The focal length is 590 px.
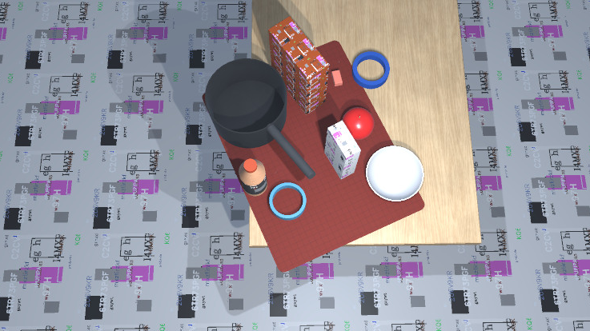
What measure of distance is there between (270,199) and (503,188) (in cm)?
127.1

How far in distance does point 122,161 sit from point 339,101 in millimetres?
1172

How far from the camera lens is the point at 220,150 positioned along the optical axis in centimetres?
241.2

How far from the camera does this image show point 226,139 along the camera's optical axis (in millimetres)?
1517

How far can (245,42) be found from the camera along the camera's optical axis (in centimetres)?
256.0

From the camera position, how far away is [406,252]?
228.2 cm

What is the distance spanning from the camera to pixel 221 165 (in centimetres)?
239.3

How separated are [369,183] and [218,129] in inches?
15.56

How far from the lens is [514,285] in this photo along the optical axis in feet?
7.351

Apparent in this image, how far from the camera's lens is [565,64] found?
2.524 meters

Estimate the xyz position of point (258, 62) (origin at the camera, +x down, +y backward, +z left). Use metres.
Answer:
(-0.257, -1.483, 0.092)

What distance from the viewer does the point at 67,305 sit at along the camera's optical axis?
7.310 ft

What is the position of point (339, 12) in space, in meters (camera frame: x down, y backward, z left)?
(-0.426, -1.648, -0.123)

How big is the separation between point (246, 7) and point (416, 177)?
1.444 m

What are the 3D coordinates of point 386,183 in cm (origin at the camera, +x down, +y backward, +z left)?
(4.6, -149.3, -23.1)

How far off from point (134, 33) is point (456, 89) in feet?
5.078

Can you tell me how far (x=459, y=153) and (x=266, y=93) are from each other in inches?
20.89

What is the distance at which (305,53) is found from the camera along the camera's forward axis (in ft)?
4.488
